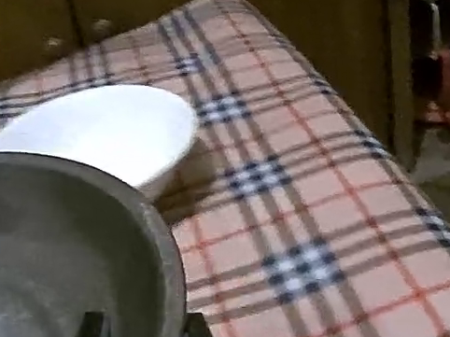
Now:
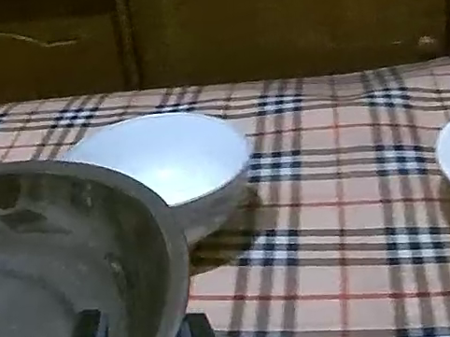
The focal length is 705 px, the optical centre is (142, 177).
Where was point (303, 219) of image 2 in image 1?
out of view
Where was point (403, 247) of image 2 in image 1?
out of view
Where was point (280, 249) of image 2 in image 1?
out of view
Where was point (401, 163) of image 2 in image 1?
out of view
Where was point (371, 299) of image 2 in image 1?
out of view
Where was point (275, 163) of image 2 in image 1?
out of view
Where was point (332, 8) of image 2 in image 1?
out of view
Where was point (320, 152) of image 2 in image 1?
out of view
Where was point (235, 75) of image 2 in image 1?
out of view
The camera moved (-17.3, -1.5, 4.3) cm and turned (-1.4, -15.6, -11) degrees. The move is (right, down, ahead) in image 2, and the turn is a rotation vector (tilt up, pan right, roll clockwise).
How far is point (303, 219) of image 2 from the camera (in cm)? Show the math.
Match in image 1: out of view, so can't triangulate
Depth by eye ≈ 48.7 cm
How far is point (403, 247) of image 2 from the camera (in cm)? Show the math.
Match in image 1: out of view, so can't triangulate
Depth by eye ≈ 44.4 cm
